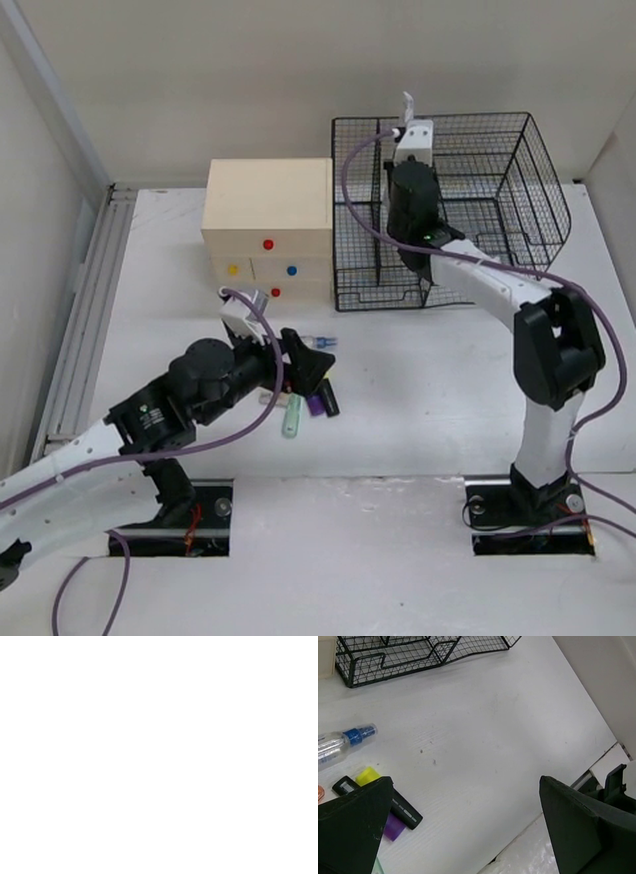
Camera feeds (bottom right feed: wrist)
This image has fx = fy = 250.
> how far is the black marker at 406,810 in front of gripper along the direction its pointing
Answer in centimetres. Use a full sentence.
The gripper's remaining advance to be level with the black marker at 406,810 is 7.2 centimetres.
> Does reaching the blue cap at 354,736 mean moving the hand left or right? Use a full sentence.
The side of the gripper that the blue cap at 354,736 is on is the left.
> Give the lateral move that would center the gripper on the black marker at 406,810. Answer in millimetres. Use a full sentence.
Measured sideways from the fingers, the position of the black marker at 406,810 is 87 millimetres to the left.
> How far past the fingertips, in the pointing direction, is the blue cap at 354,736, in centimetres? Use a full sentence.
Along the gripper's pointing direction, the blue cap at 354,736 lies ahead of the fingertips by 14.3 centimetres.
